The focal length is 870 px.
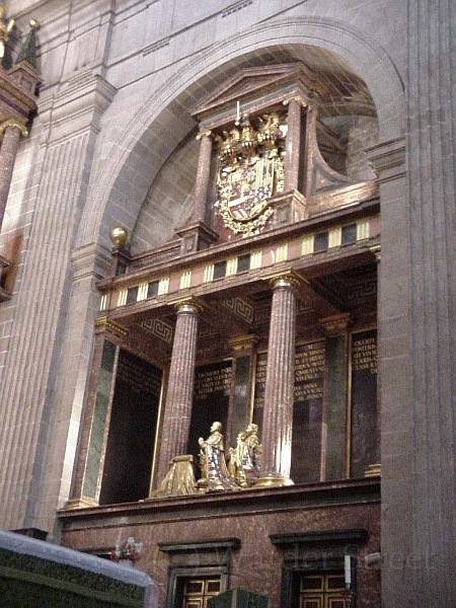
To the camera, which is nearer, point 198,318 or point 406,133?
point 406,133

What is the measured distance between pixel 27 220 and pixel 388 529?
455 inches

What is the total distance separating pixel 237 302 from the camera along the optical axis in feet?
56.5

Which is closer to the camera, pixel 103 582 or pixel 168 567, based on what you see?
pixel 103 582

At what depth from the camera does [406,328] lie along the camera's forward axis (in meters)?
12.5

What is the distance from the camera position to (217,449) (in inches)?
582

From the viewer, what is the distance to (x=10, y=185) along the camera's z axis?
20.4m

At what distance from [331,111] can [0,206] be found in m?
7.57

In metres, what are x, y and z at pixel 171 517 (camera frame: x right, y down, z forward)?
(-0.91, 3.43, 14.02)

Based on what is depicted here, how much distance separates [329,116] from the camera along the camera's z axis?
730 inches

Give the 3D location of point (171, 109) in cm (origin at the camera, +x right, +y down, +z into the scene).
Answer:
(-121, -417, 1872)

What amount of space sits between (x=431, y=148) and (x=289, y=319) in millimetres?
3649

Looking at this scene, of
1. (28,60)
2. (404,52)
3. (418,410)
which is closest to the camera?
(418,410)

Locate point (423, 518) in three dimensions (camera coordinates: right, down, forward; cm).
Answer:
(247, 271, 1103)

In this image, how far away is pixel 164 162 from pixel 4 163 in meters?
3.71

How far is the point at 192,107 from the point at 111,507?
8714mm

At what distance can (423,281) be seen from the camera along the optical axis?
1245 centimetres

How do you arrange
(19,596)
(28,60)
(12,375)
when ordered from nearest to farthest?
(19,596) < (12,375) < (28,60)

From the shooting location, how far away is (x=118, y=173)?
61.5ft

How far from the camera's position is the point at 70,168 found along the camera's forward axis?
19234 millimetres

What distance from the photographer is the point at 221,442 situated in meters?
14.9

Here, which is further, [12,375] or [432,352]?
[12,375]

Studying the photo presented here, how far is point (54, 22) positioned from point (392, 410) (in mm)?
14540
